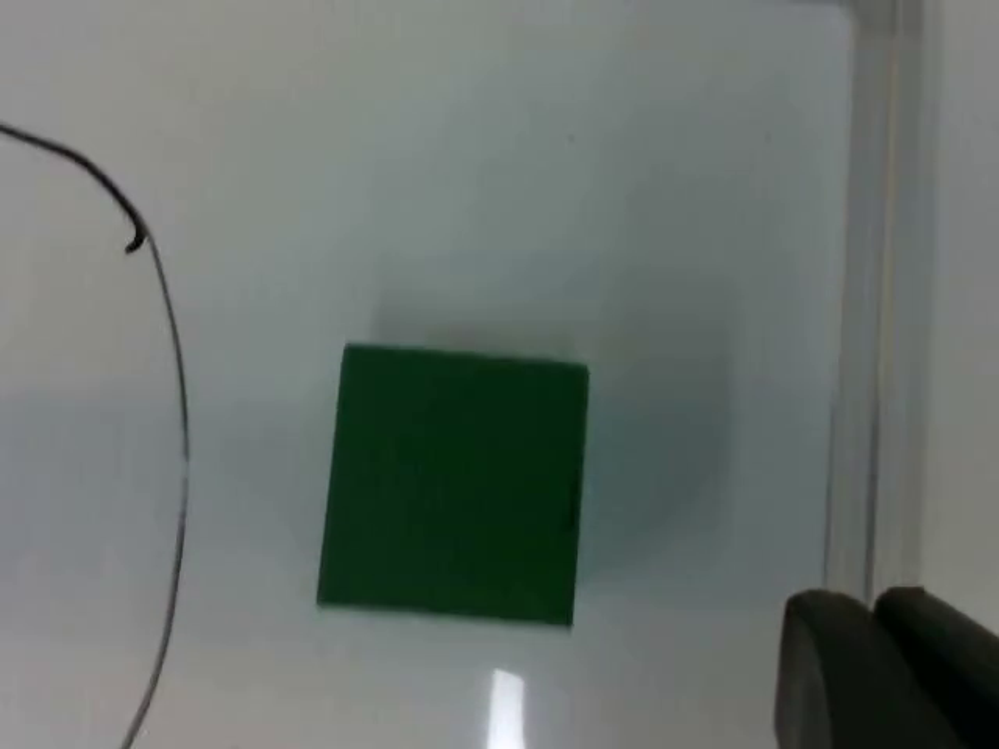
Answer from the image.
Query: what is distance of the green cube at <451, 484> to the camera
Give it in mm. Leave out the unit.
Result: 179
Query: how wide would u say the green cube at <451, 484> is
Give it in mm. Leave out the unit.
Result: 47
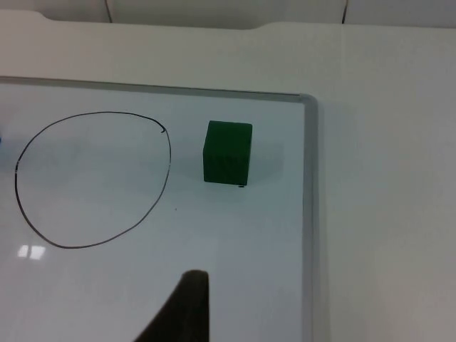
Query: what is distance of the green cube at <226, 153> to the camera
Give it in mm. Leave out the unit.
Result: 450
